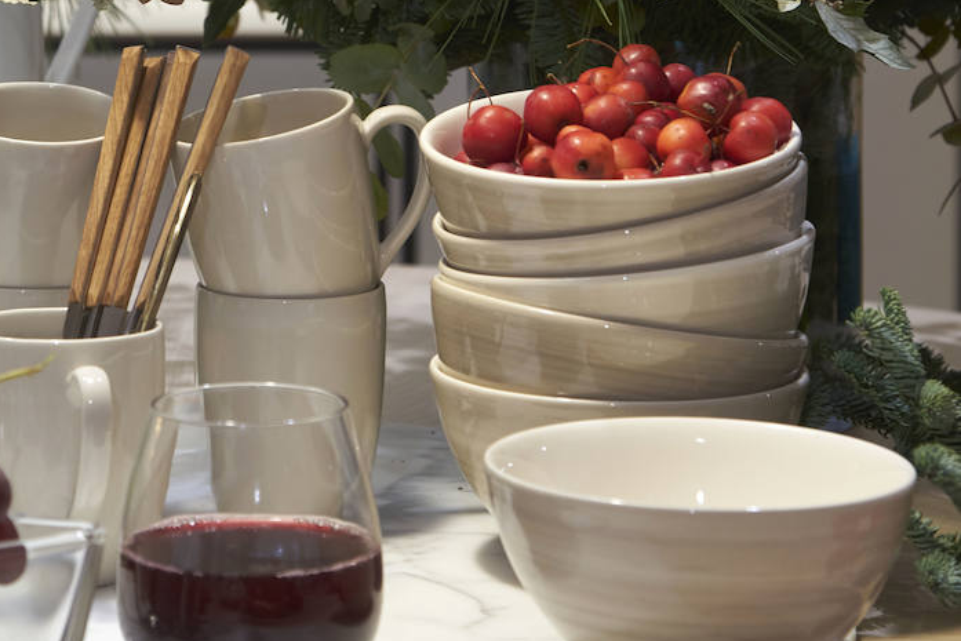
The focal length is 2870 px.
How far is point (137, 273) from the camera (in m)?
1.13
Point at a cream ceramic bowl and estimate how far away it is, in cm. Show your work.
Location: (698, 546)
Opposite edges: (497, 523), (891, 561)
Size in the image = sqrt((891 - 497)^2 + (561 - 523)^2) = 396 px
True size ≈ 13.4 cm
Depth = focal length * true size / size in the image = 2870 * 13.4 / 396 = 97.1 cm
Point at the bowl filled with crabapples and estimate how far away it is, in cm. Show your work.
Location: (607, 150)
Opposite edges: (429, 173), (797, 127)
Size in the image = sqrt((797 - 429)^2 + (173 - 127)^2) = 371 px
True size ≈ 14.5 cm
Depth = focal length * true size / size in the image = 2870 * 14.5 / 371 = 112.2 cm
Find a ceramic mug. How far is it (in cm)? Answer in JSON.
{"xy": [51, 408], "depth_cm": 106.0}
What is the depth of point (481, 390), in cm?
112.3
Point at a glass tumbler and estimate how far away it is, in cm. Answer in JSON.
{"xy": [251, 547], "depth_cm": 98.0}
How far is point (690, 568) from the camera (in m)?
0.95
